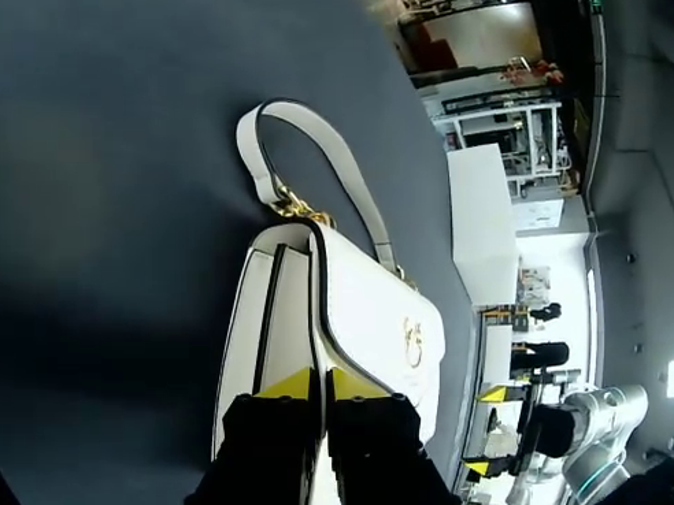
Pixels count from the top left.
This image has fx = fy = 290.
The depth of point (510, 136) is 2983 mm.
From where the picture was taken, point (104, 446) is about 70 mm away.
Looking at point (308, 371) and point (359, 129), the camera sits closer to point (308, 371).
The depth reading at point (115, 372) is 84 mm.
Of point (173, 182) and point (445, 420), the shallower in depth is point (173, 182).
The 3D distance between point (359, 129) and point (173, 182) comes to 217 mm.
